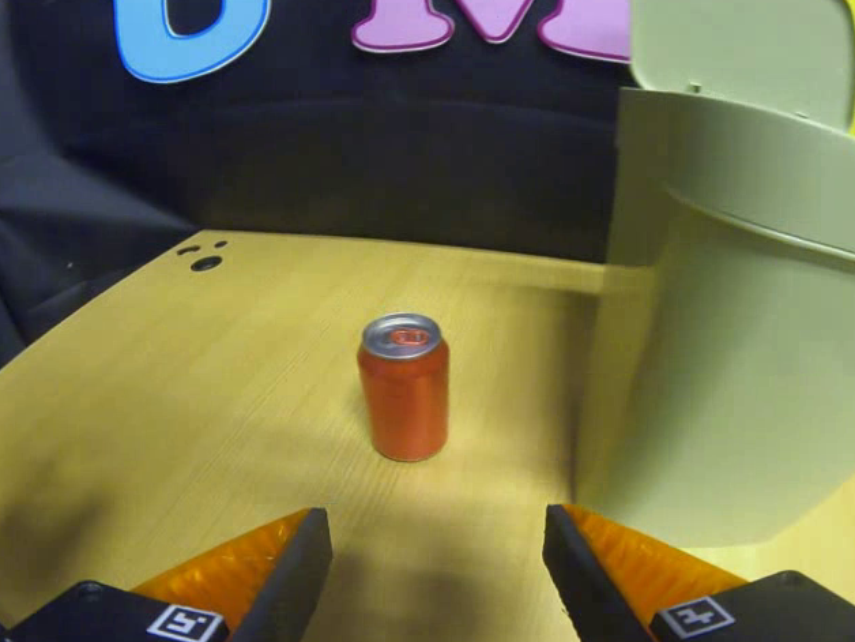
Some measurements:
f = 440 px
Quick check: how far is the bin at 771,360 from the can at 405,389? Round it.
0.21 metres
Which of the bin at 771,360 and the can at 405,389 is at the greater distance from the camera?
The can
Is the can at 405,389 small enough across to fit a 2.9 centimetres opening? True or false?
False
